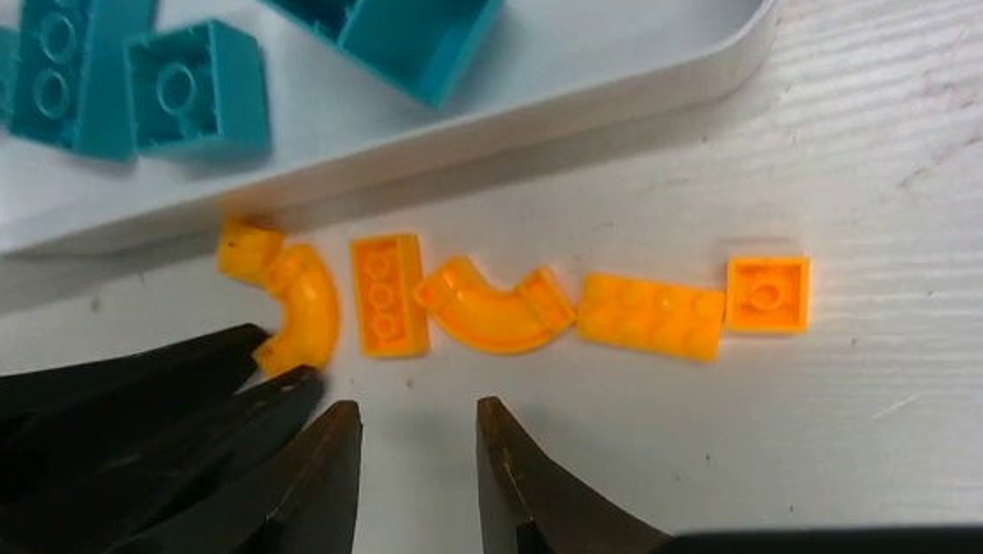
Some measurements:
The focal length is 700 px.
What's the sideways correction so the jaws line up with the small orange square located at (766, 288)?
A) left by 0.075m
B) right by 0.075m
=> B
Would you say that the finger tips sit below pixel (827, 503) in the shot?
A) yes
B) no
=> B
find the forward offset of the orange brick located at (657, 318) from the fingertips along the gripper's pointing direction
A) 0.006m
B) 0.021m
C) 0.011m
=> B
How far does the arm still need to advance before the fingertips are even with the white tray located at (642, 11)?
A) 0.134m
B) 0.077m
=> B
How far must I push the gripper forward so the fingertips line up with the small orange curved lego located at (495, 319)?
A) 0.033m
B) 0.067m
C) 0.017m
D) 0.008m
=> A
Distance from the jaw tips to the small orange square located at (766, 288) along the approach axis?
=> 0.020m.
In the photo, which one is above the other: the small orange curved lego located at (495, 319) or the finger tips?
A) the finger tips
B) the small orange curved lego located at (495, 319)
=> B
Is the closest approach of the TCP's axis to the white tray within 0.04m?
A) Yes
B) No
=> B
